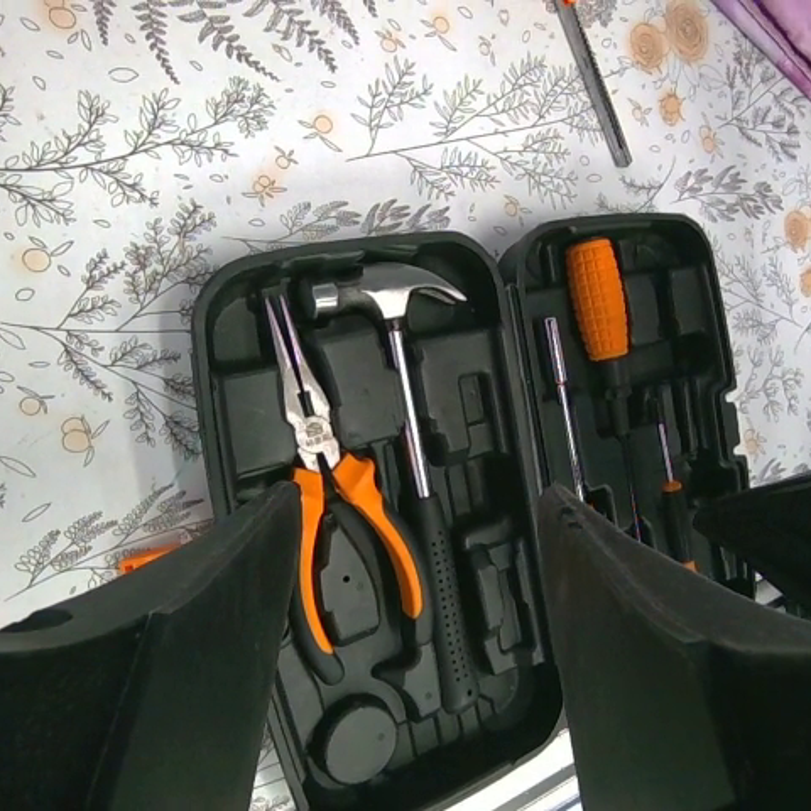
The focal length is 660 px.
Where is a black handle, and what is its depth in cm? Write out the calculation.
Position in the image: (450, 629)
Endpoints: (430, 495), (462, 709)
Apparent size = √((462 - 430)² + (709 - 495)²) = 216 px
Actual size ≈ 10.4 cm
Distance = focal length · actual size / apparent size = 660 · 10.4 / 216 = 31.8 cm
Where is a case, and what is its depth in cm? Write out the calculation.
Position in the image: (367, 742)
Endpoints: (445, 232), (515, 764)
Apparent size = √((515 - 445)² + (764 - 232)²) = 537 px
Actual size ≈ 25.2 cm
Distance = focal length · actual size / apparent size = 660 · 25.2 / 537 = 31.0 cm
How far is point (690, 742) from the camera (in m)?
0.07
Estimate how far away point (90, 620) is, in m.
0.07
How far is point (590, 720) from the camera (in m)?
0.10
